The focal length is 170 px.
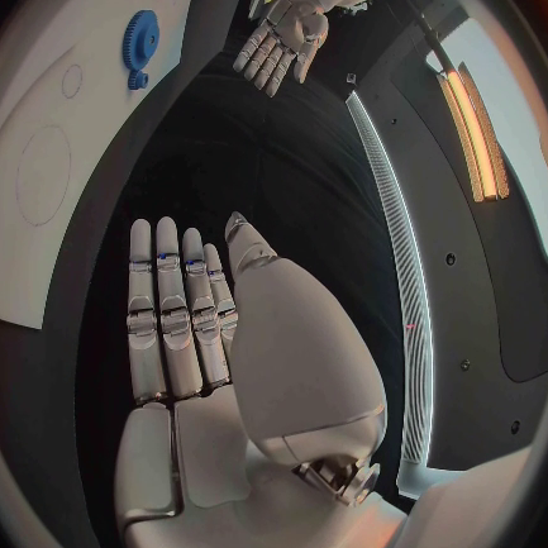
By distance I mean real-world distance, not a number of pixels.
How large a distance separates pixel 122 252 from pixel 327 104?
2.522m

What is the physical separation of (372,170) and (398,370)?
5.886ft

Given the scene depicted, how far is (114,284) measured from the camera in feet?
1.154

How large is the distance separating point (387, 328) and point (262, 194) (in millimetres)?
1080

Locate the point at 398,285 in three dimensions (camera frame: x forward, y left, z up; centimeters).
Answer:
(129.8, -109.8, -7.2)

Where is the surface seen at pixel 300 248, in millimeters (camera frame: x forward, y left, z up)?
(791, -124, 94)

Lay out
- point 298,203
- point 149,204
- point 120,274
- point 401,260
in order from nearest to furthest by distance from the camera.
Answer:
point 120,274, point 149,204, point 298,203, point 401,260

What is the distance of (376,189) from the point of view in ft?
5.436

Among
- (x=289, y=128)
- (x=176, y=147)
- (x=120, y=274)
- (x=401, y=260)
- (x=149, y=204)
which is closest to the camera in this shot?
(x=120, y=274)

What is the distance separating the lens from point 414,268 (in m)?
1.244

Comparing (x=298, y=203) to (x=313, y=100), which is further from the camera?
(x=313, y=100)

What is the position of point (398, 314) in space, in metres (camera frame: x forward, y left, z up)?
(1.174, -1.008, -0.252)

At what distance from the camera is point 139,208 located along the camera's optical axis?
471mm

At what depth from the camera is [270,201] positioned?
77.7 cm

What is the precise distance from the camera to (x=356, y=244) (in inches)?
41.84

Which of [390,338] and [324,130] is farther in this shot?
[324,130]

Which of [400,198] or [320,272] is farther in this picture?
[400,198]

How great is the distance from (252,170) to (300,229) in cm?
33.2

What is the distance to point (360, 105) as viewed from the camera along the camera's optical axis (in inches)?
86.67

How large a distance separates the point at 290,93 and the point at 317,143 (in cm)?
63.4

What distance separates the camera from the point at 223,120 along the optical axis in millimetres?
783

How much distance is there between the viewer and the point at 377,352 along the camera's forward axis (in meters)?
0.916

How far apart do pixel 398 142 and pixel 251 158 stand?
6.189ft
